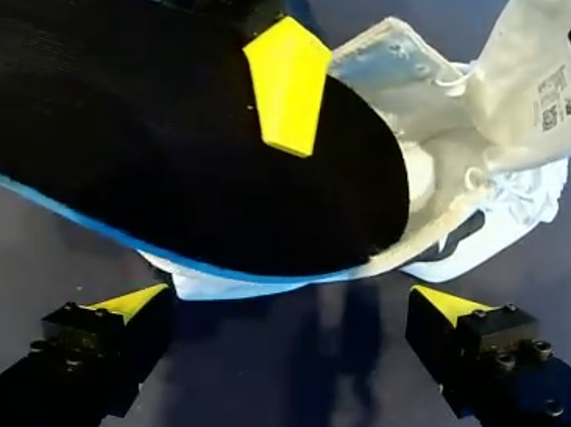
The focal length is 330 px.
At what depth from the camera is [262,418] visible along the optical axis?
0.561ft

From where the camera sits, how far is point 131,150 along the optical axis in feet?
0.21

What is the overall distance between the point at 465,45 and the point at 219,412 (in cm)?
36.2

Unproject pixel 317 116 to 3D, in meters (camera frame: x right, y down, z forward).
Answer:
(0.011, -0.034, 0.112)

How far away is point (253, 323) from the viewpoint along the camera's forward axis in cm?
18.5

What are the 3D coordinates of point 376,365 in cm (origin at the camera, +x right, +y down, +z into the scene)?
(5.5, 9.6, 18.4)

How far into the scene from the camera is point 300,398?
17.6 centimetres

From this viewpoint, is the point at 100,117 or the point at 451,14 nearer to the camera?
the point at 100,117

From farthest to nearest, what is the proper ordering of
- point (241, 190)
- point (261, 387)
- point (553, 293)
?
point (553, 293), point (261, 387), point (241, 190)

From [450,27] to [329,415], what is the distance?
347 millimetres

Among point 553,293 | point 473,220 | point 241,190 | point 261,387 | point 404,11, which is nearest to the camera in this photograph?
point 241,190

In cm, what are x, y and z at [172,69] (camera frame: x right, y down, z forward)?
(-3.0, -3.7, 7.6)

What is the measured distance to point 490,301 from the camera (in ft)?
0.65

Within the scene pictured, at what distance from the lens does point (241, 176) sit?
0.09 m

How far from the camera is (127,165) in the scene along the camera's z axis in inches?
2.50

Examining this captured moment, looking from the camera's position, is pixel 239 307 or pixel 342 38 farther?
pixel 342 38

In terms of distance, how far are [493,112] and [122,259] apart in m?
0.22

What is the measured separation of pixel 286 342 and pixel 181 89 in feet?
0.51

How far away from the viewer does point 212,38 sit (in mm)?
89

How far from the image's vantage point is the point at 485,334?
2.56 inches

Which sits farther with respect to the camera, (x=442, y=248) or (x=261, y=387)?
(x=261, y=387)

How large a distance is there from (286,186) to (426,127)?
0.12m

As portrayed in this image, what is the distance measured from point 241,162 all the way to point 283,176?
0.01 m
